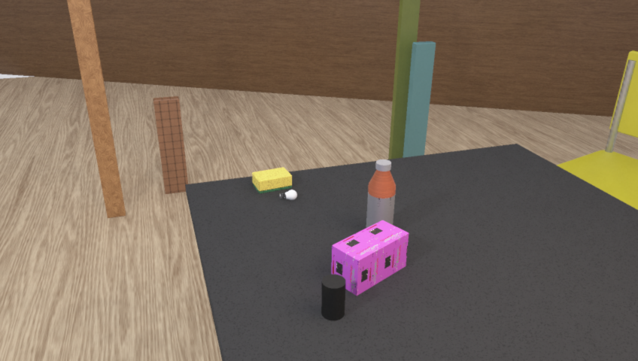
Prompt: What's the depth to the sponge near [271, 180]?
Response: About 1.264 metres

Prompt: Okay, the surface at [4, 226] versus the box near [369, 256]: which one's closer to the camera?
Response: The box near [369, 256]

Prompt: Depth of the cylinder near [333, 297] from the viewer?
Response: About 0.833 metres

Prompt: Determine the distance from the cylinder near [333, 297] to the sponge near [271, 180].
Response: About 0.489 metres

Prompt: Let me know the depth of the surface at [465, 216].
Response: About 1.172 metres

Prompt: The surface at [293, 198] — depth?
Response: About 1.226 metres

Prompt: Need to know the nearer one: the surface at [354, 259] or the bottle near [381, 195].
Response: The surface at [354, 259]

